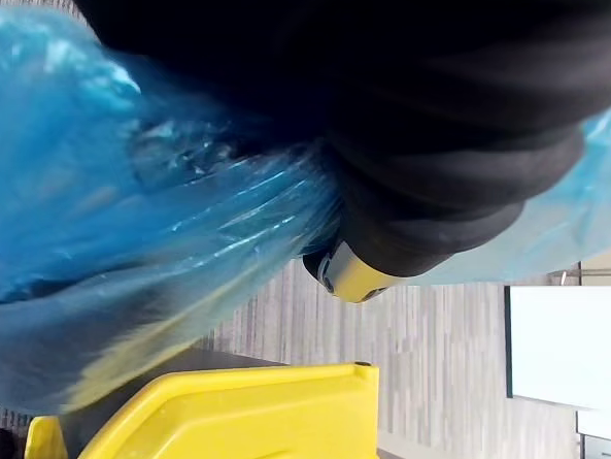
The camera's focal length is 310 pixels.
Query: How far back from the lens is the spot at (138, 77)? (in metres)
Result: 0.064 m
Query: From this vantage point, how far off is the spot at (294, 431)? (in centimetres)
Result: 27.4 cm
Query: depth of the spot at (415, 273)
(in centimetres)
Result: 8.5 cm
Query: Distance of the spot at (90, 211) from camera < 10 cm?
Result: yep
